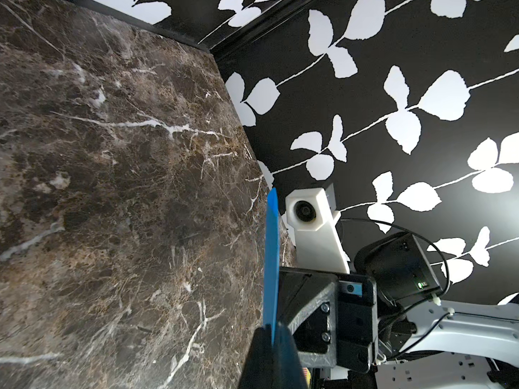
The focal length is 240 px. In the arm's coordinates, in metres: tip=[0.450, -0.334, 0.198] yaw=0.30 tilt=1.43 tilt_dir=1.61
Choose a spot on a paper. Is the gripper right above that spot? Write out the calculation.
Paper: at (271, 261)
Where the gripper would land: (40, 388)
Gap right in the picture ≈ -0.019 m (measured in the arm's xy plane; from this camera angle, the point appears right of the landing spot)
Gap up in the picture ≈ 0.020 m
Picture right, in the arm's axes = (cos(yaw), sin(yaw)) = (cos(0.30), sin(0.30)) = (0.955, 0.296)
Picture up, in the arm's axes = (-sin(yaw), cos(yaw)) = (-0.296, 0.955)
Move = gap right · picture right + gap up · picture up = -0.019 · (0.955, 0.296) + 0.020 · (-0.296, 0.955) = (-0.024, 0.013) m
New position = tip + move = (0.450, -0.334) + (-0.024, 0.013) = (0.426, -0.321) m
Distance to move = √((-0.024)² + 0.013²) = 0.027 m
Lined up (within 0.02 m)? 0.027 ≥ 0.02, so no
